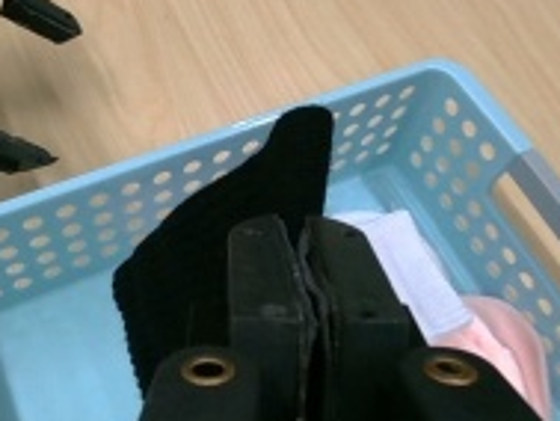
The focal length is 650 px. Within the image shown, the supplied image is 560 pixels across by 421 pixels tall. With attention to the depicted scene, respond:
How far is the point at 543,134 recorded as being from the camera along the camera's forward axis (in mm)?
429

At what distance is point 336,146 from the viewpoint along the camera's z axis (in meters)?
0.35

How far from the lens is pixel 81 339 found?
31.5 cm

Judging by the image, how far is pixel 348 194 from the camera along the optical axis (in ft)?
1.25

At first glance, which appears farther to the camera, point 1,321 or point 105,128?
point 105,128

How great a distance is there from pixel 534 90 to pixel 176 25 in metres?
0.24

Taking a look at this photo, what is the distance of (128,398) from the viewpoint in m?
0.30

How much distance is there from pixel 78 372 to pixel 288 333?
0.848 feet

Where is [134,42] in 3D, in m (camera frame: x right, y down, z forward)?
(-0.095, -0.109, 0.419)

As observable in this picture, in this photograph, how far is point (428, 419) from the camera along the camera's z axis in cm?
6.4

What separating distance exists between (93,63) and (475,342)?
11.02 inches

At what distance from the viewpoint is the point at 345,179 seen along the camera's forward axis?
0.38 m

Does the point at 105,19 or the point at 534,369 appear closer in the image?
the point at 534,369

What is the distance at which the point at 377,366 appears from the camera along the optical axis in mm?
77

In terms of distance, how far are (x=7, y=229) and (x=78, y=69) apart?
17.0cm

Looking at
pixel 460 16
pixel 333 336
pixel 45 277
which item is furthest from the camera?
pixel 460 16

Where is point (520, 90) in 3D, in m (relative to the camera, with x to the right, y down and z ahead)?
(0.160, -0.080, 0.446)

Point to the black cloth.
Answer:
(232, 220)
